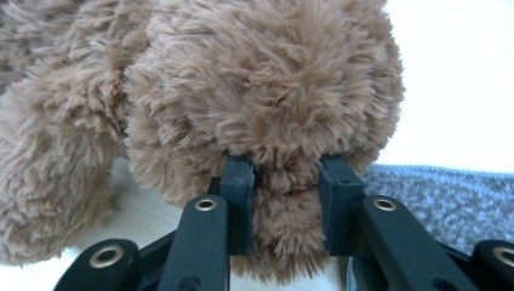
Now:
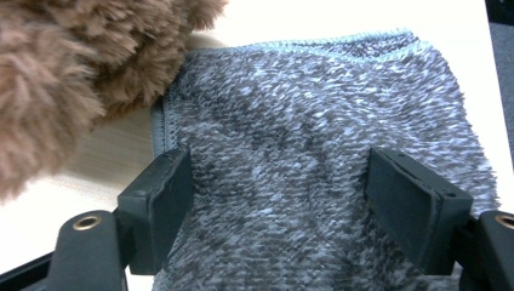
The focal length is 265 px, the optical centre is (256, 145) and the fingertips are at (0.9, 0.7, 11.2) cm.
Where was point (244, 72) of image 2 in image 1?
[417, 198]
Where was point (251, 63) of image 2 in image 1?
[420, 190]
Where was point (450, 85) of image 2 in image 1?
out of view
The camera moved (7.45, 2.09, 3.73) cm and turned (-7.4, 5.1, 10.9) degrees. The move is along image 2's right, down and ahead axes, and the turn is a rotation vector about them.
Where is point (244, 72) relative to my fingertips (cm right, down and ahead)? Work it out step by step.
In image 1: (417, 198)
Lens distortion: small
With the camera's turn undone = (417, 198) rotated by (7.4, -5.1, -10.9) degrees = (388, 134)
Shift in x = 388 - 244 = 144 px
Pixels from centre = 388 - 256 = 132 px
Depth = (focal length * move right - pixels from centre * move ahead) / shift = (265 * 7.45 - 132 * 3.73) / 144 = (1974.25 - 492.36) / 144 = 1481.89 / 144 = 10.3 cm
Right of the camera = (x - centre x) * depth / focal length = (244 - 256) * 10.3 / 265 = -0.5 cm
Down from the camera = (y - centre y) * depth / focal length = (72 - 145) * 10.3 / 265 = -2.8 cm
From the fingertips = (right, down, depth) - fingertips = (-0.5, -2.8, 10.3) - (0.9, 0.7, 11.2) = (-1.4, -3.5, -0.9) cm
Between the fingers? no
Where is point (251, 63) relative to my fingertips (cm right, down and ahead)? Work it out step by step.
In image 1: (420, 190)
Lens distortion: small
With the camera's turn undone = (420, 190) rotated by (7.4, -5.1, -10.9) degrees = (390, 126)
Shift in x = 390 - 251 = 139 px
Pixels from centre = 390 - 256 = 134 px
Depth = (focal length * move right - pixels from centre * move ahead) / shift = (265 * 7.45 - 134 * 3.73) / 139 = (1974.25 - 499.82) / 139 = 1474.43 / 139 = 10.6 cm
Right of the camera = (x - centre x) * depth / focal length = (251 - 256) * 10.6 / 265 = -0.2 cm
Down from the camera = (y - centre y) * depth / focal length = (63 - 145) * 10.6 / 265 = -3.3 cm
From the fingertips = (right, down, depth) - fingertips = (-0.2, -3.3, 10.6) - (0.9, 0.7, 11.2) = (-1.1, -4.0, -0.6) cm
Between the fingers? no
